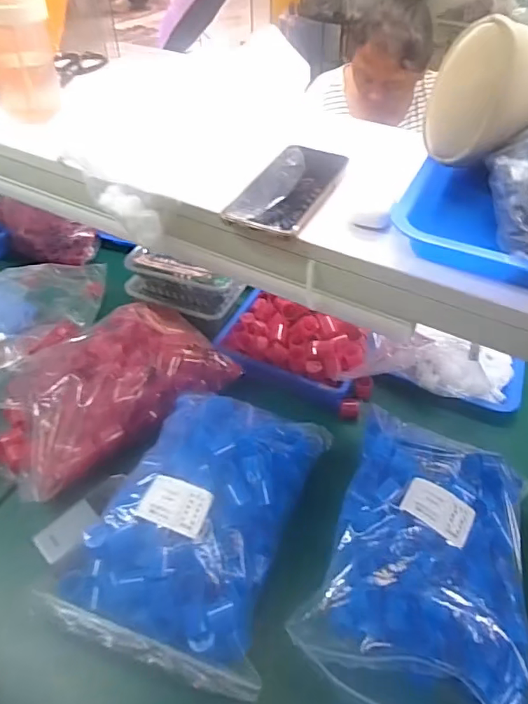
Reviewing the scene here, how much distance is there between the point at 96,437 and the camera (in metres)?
0.75

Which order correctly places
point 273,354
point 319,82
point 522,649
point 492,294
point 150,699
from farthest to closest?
1. point 319,82
2. point 273,354
3. point 150,699
4. point 522,649
5. point 492,294

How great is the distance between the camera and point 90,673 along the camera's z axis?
0.67 m

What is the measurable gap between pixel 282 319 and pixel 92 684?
552 mm

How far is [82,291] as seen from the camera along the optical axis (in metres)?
0.97

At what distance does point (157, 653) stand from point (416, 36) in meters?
1.13

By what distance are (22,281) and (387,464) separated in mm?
773

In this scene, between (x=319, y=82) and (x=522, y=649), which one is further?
(x=319, y=82)

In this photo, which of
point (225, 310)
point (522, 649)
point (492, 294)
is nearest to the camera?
point (492, 294)

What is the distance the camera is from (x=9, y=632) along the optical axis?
26.19 inches

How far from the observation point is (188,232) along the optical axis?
503 mm

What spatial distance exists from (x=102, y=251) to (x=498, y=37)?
3.031 feet

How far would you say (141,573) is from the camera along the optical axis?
595 millimetres

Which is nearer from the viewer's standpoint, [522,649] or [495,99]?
[495,99]

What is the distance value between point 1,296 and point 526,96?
91.3 centimetres

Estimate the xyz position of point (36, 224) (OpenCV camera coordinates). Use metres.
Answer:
(-0.485, -0.279, 1.077)

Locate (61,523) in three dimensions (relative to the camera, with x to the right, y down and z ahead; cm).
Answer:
(-25.1, 20.9, 67.8)

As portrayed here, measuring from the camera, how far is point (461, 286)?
1.365 feet

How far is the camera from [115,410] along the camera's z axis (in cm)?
75.8

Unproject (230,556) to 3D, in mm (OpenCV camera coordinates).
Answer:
(-36, 223, 595)

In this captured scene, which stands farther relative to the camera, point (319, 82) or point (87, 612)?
point (319, 82)

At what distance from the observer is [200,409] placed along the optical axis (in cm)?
70.9

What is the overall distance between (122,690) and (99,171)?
66.8 cm
